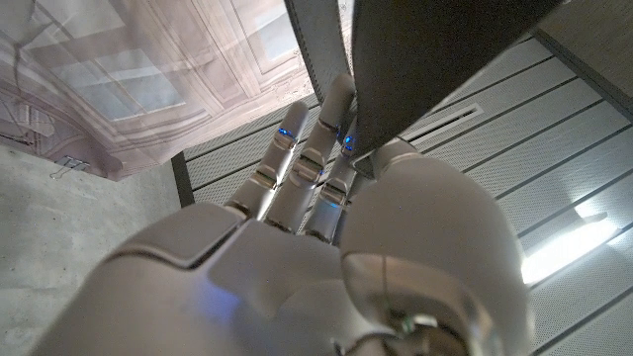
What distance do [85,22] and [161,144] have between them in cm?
24.7

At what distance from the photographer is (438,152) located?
4.390 feet

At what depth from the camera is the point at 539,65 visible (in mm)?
1516

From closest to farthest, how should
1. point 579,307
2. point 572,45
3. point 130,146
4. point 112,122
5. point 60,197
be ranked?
point 112,122, point 130,146, point 60,197, point 579,307, point 572,45

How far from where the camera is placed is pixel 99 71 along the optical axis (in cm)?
38.5

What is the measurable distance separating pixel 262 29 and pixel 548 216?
5.313 feet

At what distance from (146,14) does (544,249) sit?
173.0cm

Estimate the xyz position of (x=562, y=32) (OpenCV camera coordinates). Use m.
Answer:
(1.611, -0.947, 1.468)

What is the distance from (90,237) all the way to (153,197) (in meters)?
0.398

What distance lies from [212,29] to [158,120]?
234mm

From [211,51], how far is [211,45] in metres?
0.011

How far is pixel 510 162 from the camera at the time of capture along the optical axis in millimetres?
1301

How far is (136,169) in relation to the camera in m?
0.595

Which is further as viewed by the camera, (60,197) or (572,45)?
(572,45)

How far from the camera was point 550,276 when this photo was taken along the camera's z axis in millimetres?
1103

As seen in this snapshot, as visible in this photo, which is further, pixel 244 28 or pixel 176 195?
pixel 176 195

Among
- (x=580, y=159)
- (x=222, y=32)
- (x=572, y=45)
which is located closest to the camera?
(x=222, y=32)

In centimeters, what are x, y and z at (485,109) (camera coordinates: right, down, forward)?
(106.7, -45.9, 142.4)

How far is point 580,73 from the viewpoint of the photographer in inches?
57.81

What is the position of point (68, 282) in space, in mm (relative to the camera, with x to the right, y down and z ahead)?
(-667, 236, 584)

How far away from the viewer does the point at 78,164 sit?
0.563 meters

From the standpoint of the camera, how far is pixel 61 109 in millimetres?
439

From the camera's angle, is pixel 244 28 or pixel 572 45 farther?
pixel 572 45
